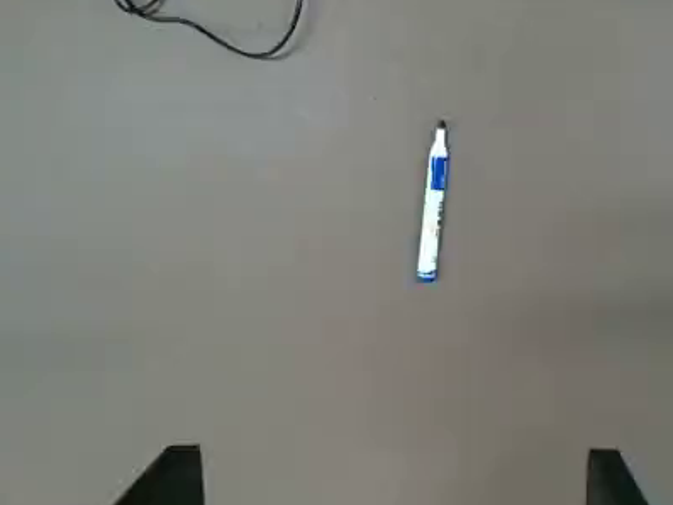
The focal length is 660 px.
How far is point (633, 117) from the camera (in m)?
0.553
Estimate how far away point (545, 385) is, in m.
0.586
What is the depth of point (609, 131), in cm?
55.5
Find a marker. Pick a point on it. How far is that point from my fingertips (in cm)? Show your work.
Where the fingertips would meet: pixel (398, 458), depth ~ 15.6 cm
Marker: pixel (431, 204), depth ~ 55.9 cm
Forward = object depth - fingertip depth = 55.9 - 15.6 = 40.3 cm
Right of the fingertips ~ 0.7 cm
Down from the fingertips ~ -8.5 cm
Total distance = sqrt(forward**2 + right**2 + down**2) = sqrt(40.3**2 + 0.7**2 + (-8.5)**2) = 41.2 cm
